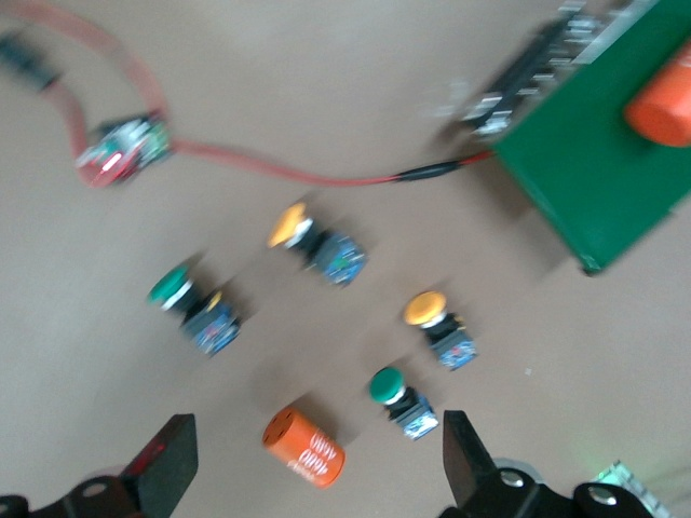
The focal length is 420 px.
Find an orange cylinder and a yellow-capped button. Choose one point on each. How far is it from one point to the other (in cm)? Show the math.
Orange cylinder: at (294, 439), depth ≈ 40.6 cm
Yellow-capped button: at (428, 304), depth ≈ 39.4 cm
Gap in the image plane ≈ 18.4 cm
Depth gap = 40.6 - 39.4 = 1.2 cm
Straight-line distance = √(gap in the image plane² + depth gap²) = √(18.4² + 1.2²) = 18.4 cm
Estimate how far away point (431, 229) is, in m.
0.39
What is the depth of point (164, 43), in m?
0.31
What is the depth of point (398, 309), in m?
0.42
